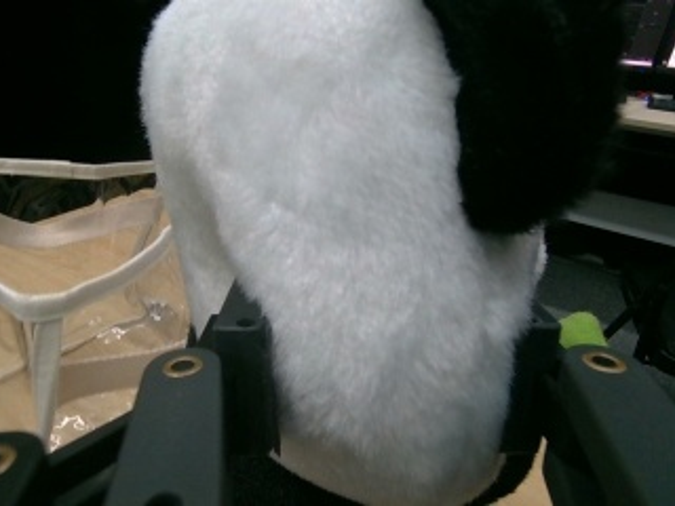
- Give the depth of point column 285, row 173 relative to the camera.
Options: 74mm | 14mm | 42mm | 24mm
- 74mm
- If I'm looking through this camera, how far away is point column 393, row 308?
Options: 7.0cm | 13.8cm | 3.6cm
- 7.0cm
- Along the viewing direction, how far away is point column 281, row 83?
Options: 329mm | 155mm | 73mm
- 73mm
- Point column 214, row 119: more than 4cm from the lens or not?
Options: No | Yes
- Yes
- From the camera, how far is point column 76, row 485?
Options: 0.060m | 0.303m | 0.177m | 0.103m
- 0.060m
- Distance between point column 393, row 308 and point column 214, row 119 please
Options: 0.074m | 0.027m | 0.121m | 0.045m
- 0.045m
